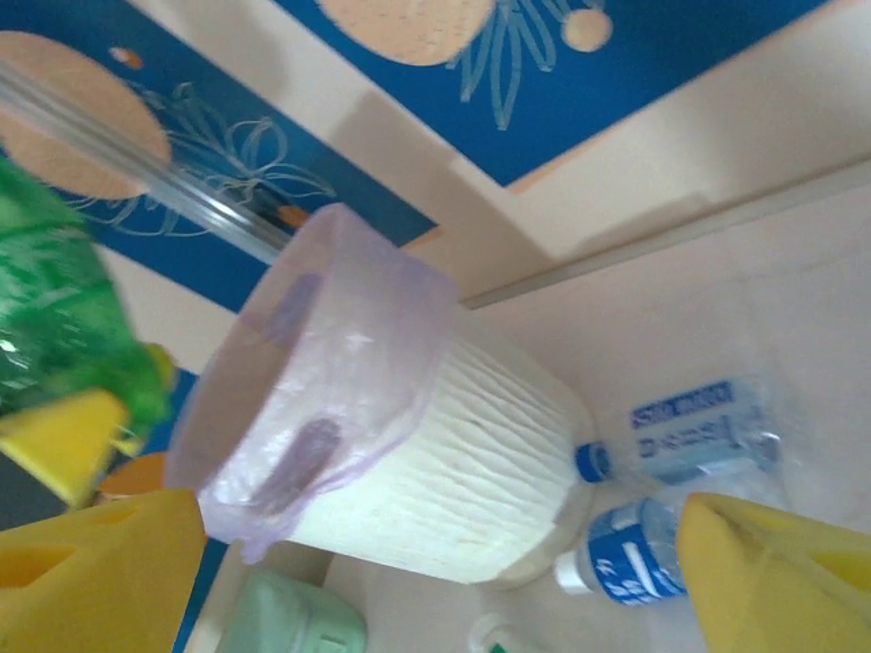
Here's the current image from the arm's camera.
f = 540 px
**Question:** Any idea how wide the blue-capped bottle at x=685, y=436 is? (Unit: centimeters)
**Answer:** Approximately 5.9 centimeters.

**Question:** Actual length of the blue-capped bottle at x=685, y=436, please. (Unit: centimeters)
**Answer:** It comes to about 15.3 centimeters.

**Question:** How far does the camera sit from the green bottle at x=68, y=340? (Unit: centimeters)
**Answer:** Maybe 22.0 centimeters.

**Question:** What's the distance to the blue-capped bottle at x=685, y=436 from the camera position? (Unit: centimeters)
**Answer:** Close to 36.0 centimeters.

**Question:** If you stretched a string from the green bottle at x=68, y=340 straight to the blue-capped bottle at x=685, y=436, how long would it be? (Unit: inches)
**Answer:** Around 14.1 inches, point to point.

